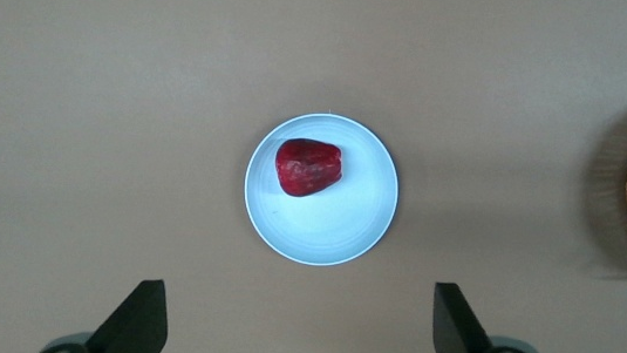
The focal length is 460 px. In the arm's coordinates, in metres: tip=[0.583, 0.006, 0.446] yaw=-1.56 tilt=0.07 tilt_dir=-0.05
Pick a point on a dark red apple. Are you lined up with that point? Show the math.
Dark red apple: at (307, 164)
Going straight down, the gripper lands at: (319, 184)
Gap right in the image ~ -0.013 m
Gap up in the image ~ 0.025 m
Image right, in the arm's axes = (cos(yaw), sin(yaw)) = (cos(-1.56), sin(-1.56)) = (0.011, -1.000)
Image up, in the arm's axes = (-sin(yaw), cos(yaw)) = (1.000, 0.011)
Move = gap right * image right + gap up * image up = -0.013 * (0.011, -1.000) + 0.025 * (1.000, 0.011) = (0.025, 0.013) m
New position = tip + move = (0.583, 0.006) + (0.025, 0.013) = (0.608, 0.019) m
Length of the move = sqrt(0.025**2 + 0.013**2) = 0.028 m
Lined up (within 0.02 m)? 0.028 >= 0.02, so no
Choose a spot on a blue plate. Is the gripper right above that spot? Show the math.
Blue plate: at (328, 226)
Going straight down, the gripper lands at: (319, 184)
Gap right in the image ~ 0.010 m
Gap up in the image ~ -0.064 m
Image right, in the arm's axes = (cos(yaw), sin(yaw)) = (cos(-1.56), sin(-1.56)) = (0.011, -1.000)
Image up, in the arm's axes = (-sin(yaw), cos(yaw)) = (1.000, 0.011)
Move = gap right * image right + gap up * image up = 0.010 * (0.011, -1.000) + (-0.064) * (1.000, 0.011) = (-0.064, -0.011) m
New position = tip + move = (0.583, 0.006) + (-0.064, -0.011) = (0.519, -0.005) m
Length of the move = sqrt((-0.064)**2 + (-0.011)**2) = 0.065 m
Lined up (within 0.02 m)? 0.065 >= 0.02, so no
